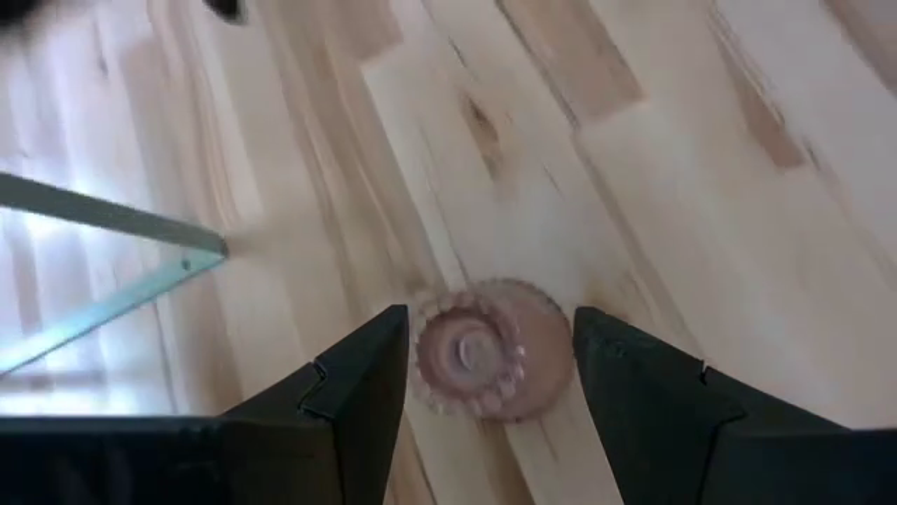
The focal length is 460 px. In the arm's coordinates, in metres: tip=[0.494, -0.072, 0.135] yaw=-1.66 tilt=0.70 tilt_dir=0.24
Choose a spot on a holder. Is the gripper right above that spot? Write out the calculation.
Holder: pixel (484, 354)
Spot straight below the gripper: (513, 349)
Gap right in the image: about -0.008 m
Gap up in the image: about -0.001 m
Image right, in the arm's axes = (cos(yaw), sin(yaw)) = (cos(-1.66), sin(-1.66)) = (-0.089, -0.996)
Image up, in the arm's axes = (-sin(yaw), cos(yaw)) = (0.996, -0.089)
Move = gap right * image right + gap up * image up = -0.008 * (-0.089, -0.996) + (-0.001) * (0.996, -0.089) = (0.000, 0.008) m
Target = tip + move = (0.494, -0.072) + (0.000, 0.008) = (0.494, -0.064) m
Distance to move = sqrt(0.000^2 + 0.008^2) = 0.008 m
Lined up (within 0.02 m)? 0.008 < 0.02, so yes
